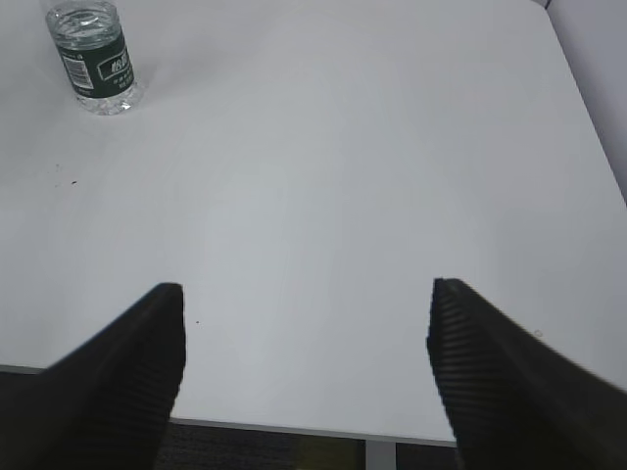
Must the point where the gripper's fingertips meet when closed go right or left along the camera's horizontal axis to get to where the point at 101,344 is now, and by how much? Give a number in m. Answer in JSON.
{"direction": "left", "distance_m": 0.038}

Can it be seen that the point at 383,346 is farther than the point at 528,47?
No

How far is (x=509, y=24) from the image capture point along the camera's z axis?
633 mm

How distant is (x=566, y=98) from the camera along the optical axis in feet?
1.809

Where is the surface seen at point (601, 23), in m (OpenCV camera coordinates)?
(0.333, -0.227, 0.565)

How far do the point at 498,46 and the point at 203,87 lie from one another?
0.365 metres

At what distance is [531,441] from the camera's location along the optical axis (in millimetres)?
73

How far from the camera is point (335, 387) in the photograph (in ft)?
1.105

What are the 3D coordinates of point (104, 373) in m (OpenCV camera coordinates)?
(-0.034, 0.025, 0.079)

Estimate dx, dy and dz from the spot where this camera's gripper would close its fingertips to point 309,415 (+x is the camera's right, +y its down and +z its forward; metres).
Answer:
(-0.003, 0.108, 0.203)

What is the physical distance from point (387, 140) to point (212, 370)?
10.99 inches

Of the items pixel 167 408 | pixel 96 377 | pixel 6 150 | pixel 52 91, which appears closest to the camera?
pixel 96 377

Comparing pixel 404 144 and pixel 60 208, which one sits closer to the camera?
pixel 60 208

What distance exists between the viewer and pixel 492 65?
0.578 m

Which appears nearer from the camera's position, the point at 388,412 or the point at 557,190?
the point at 388,412

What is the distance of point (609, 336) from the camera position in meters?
0.378

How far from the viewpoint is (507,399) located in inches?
3.19

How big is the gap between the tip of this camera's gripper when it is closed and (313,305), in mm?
255

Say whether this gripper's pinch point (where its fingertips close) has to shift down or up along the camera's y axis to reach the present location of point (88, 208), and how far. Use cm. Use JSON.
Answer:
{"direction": "up", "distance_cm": 3.3}

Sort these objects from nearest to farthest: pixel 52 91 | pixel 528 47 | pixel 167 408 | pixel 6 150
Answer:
1. pixel 167 408
2. pixel 6 150
3. pixel 52 91
4. pixel 528 47

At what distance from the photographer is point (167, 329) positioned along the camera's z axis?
0.105m

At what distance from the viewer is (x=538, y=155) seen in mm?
493

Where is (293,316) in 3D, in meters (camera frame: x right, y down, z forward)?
(-0.017, 0.076, 0.365)

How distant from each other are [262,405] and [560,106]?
0.454m

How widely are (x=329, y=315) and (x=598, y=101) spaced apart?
1.391ft

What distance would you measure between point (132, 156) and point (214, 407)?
244mm

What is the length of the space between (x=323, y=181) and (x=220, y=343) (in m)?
0.176
